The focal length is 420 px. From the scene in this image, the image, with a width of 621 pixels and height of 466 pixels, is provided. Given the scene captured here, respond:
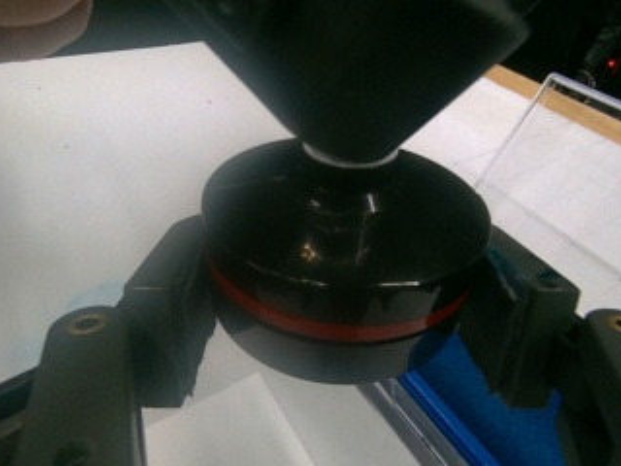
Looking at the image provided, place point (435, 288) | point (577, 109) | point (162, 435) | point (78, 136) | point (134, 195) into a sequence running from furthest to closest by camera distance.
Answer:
1. point (577, 109)
2. point (78, 136)
3. point (134, 195)
4. point (162, 435)
5. point (435, 288)

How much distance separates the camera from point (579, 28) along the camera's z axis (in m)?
1.485

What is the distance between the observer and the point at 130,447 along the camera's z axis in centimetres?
4.5

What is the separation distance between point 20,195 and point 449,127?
300mm

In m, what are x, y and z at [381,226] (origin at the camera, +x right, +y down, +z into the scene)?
(0.013, -0.001, 0.076)

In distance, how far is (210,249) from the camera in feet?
0.261

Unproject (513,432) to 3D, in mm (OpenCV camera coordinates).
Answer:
(69, 68, 145)

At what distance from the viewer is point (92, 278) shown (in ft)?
0.630

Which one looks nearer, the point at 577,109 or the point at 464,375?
the point at 464,375

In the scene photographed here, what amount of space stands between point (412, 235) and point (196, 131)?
25.1 cm

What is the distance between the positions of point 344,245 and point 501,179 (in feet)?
0.832

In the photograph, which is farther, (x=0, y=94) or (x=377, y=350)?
(x=0, y=94)

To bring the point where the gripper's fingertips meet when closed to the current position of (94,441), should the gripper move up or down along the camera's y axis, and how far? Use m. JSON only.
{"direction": "down", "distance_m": 0.017}

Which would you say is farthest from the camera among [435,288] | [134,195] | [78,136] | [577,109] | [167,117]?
[577,109]

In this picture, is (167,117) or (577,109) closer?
(167,117)

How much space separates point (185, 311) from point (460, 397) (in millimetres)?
119

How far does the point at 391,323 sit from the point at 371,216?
1.9 centimetres

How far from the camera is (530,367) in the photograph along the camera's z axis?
0.073 metres

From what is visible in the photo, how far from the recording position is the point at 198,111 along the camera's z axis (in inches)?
12.48

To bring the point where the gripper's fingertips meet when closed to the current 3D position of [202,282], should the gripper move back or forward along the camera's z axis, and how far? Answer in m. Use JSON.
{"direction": "back", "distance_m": 0.031}

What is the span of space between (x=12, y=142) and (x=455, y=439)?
0.299 meters

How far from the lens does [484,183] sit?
28.4cm

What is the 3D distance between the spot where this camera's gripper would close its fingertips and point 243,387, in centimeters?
7.8

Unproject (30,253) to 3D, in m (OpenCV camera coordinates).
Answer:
(-0.136, 0.010, 0.199)

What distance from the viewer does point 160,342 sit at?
68 millimetres

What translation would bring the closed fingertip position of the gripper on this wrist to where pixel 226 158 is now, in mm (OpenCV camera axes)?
(-60, -55, 162)

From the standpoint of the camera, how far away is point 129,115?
0.992 feet
